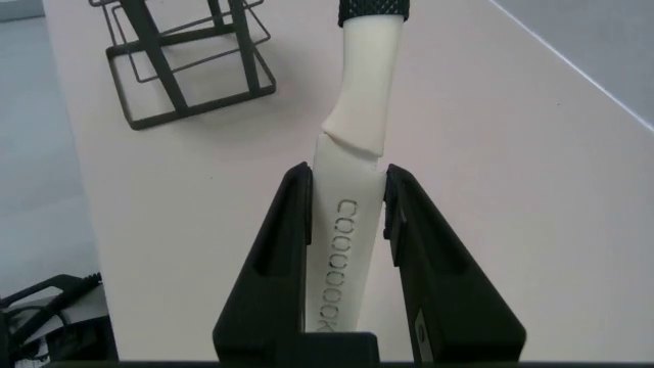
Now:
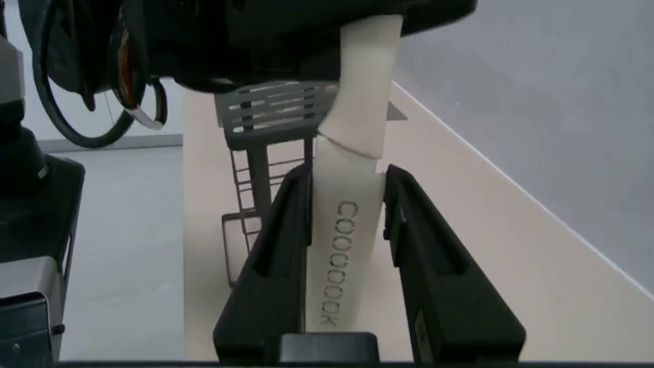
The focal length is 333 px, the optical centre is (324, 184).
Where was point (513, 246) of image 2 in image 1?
[459, 43]
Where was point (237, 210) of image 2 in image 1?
[121, 42]
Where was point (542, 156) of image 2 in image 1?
out of view
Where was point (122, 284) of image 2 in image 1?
[62, 176]
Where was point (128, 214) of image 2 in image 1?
[41, 101]
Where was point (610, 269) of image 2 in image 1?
[559, 54]
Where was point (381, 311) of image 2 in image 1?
[312, 126]
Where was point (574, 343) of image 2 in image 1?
[515, 129]
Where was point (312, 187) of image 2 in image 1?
on the gripper
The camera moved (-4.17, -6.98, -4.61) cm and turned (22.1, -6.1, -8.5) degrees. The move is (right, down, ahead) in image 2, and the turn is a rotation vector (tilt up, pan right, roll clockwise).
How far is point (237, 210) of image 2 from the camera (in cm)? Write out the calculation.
Same point in image 1: (121, 42)
Lens distortion: small
Without the rotation = (121, 42) rotated by (-22.1, 6.1, 8.5) degrees = (193, 160)
Parallax in y = 160 − 210 = -50 px
Pixels from centre = 160 − 184 = -24 px
Depth = (focal length × move down − pixels from centre × move ahead) ÷ parallax = (333 × (-6.98) − (-24) × (-4.61)) ÷ (-50) = (-2324.34 − 110.64) ÷ (-50) = -2434.98 ÷ (-50) = 48.7 cm
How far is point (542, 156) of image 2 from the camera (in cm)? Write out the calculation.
Same point in image 1: out of view, so can't triangulate
Depth ≈ 58.6 cm
